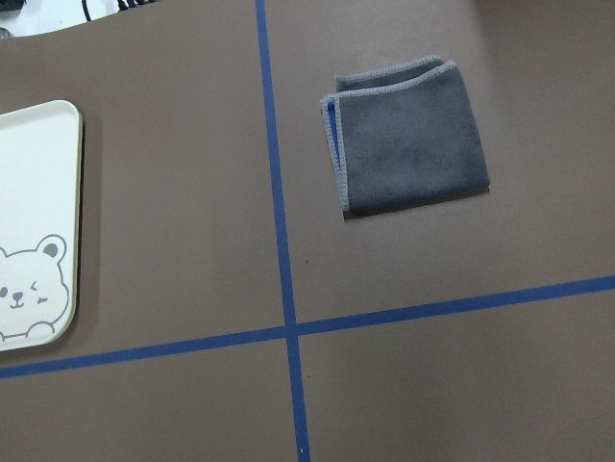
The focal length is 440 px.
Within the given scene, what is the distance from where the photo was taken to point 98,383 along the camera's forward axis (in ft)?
1.309

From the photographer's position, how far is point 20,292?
1.447 ft

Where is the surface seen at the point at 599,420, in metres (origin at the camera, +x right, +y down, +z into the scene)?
(0.206, 0.135, 0.313)

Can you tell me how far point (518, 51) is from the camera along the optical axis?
1.332 feet

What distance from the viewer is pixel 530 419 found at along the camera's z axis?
1.056 feet

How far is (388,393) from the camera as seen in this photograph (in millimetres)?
347

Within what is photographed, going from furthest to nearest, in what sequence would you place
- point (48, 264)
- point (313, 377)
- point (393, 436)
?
point (48, 264)
point (313, 377)
point (393, 436)

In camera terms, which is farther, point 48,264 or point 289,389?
point 48,264

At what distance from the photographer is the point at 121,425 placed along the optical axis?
0.384 metres

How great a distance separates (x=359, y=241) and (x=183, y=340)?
179 millimetres

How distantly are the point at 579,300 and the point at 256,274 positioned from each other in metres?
0.261

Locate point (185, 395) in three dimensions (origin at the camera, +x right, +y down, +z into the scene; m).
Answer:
(-0.105, 0.141, 0.380)

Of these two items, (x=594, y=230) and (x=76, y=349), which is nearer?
(x=594, y=230)

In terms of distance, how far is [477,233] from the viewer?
1.205 feet

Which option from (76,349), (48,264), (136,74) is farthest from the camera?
(136,74)

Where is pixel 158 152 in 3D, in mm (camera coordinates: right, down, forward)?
(-155, -79, 457)

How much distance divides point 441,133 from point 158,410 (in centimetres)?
34.2

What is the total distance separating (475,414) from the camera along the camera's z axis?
1.083 ft

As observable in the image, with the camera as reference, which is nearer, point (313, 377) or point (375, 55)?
point (313, 377)

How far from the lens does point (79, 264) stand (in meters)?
0.438

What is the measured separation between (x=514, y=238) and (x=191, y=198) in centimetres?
29.2

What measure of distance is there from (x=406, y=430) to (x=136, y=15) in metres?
0.520

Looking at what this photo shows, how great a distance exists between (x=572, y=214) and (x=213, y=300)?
309 mm
